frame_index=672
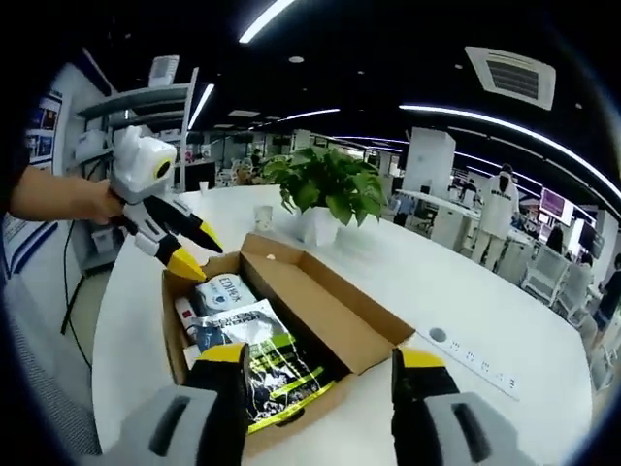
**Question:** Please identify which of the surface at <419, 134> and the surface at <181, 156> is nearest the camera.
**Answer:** the surface at <181, 156>

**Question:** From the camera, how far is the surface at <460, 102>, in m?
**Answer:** 2.19 metres

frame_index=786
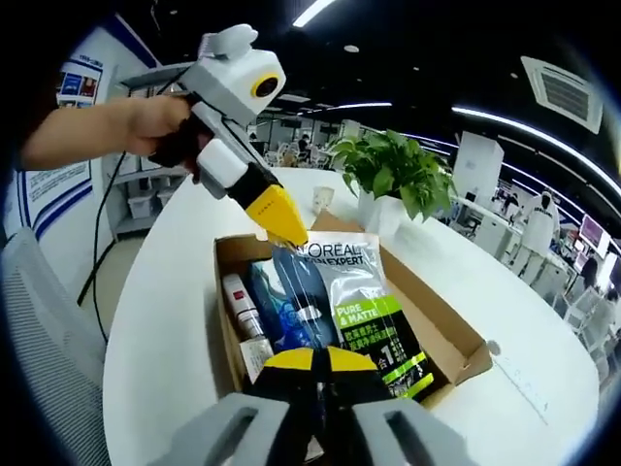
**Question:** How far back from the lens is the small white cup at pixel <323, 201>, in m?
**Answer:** 0.64 metres

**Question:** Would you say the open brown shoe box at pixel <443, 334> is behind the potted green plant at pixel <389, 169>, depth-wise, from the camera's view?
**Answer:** nope

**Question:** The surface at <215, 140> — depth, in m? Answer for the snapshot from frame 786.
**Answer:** 0.10 metres

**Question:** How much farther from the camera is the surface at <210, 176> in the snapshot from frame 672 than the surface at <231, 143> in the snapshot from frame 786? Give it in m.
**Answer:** 2.08 metres

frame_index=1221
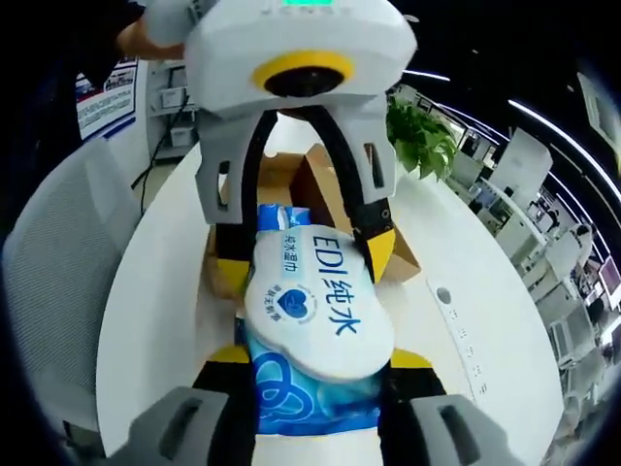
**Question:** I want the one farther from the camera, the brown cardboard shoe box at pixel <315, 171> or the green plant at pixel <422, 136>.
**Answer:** the green plant

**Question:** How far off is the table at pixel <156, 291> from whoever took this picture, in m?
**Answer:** 0.22 metres

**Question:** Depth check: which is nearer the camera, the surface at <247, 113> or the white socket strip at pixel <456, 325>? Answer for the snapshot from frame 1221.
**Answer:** the surface at <247, 113>

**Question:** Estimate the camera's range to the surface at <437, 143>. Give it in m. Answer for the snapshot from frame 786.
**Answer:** 4.52 metres

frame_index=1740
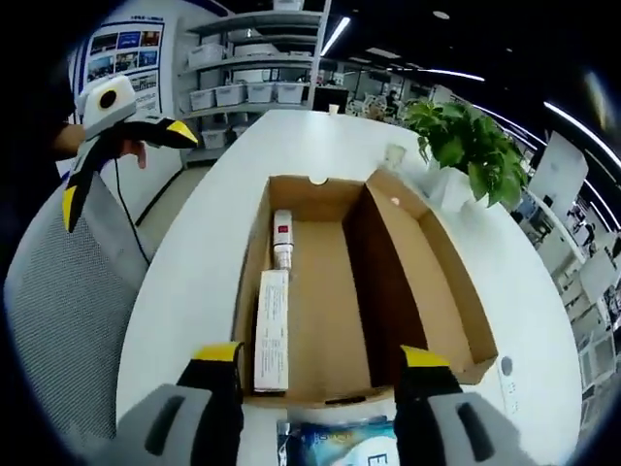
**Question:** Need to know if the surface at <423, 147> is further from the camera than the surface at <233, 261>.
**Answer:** yep

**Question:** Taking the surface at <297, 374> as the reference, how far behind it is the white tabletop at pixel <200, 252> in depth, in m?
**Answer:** 0.09 metres

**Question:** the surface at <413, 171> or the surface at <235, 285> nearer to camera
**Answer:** the surface at <235, 285>

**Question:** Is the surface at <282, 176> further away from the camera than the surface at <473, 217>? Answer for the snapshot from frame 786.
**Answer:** nope

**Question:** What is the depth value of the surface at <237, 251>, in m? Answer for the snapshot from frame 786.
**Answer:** 0.28 metres

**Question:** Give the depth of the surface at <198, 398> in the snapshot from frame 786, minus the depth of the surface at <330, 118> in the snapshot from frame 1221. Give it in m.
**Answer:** 0.06 metres

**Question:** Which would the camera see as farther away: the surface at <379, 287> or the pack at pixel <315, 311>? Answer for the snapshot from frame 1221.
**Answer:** the surface at <379, 287>

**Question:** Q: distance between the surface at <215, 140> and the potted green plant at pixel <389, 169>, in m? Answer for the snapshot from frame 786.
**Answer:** 0.43 metres

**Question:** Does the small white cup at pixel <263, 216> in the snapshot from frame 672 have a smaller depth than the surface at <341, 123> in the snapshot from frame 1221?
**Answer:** nope

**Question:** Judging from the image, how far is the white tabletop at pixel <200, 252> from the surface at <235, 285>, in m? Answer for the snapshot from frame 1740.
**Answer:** 0.09 metres

